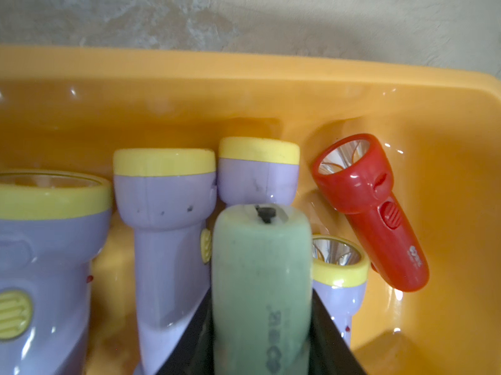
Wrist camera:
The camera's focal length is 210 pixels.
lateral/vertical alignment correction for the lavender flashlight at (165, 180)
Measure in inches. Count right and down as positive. -1.6, -1.9
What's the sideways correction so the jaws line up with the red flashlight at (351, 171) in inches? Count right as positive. +2.0
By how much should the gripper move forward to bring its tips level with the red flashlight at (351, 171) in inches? 2.2
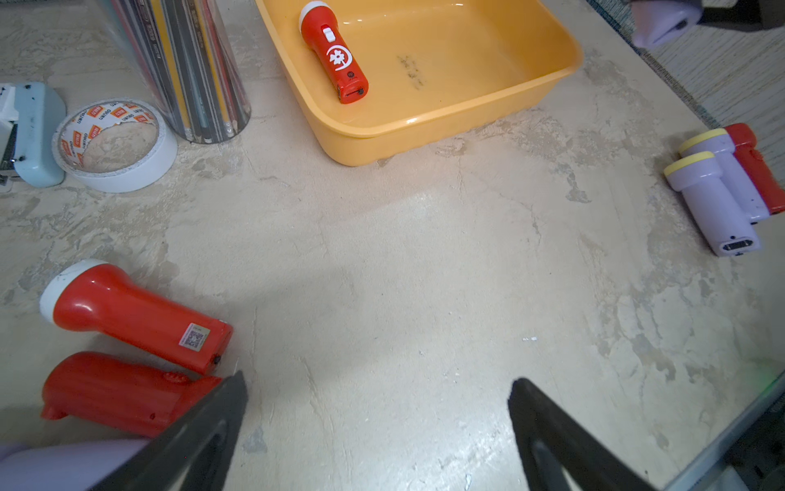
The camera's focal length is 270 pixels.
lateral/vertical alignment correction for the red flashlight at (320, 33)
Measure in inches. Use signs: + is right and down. -2.8, -5.7
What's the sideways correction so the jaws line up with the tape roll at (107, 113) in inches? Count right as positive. -11.0
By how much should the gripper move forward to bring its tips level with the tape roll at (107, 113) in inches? 9.5
